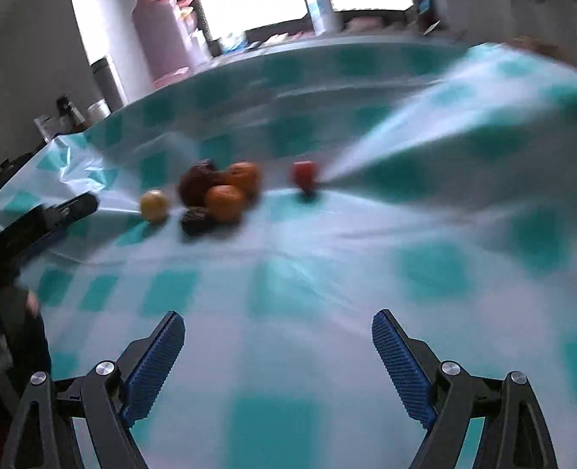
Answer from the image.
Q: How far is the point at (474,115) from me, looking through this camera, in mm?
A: 204
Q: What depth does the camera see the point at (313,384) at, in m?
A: 0.138
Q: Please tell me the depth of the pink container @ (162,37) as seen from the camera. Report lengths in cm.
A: 45.7
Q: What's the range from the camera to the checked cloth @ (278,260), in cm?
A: 22.7
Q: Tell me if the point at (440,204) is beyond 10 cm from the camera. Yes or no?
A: yes
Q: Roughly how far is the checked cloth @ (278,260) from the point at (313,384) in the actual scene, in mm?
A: 114
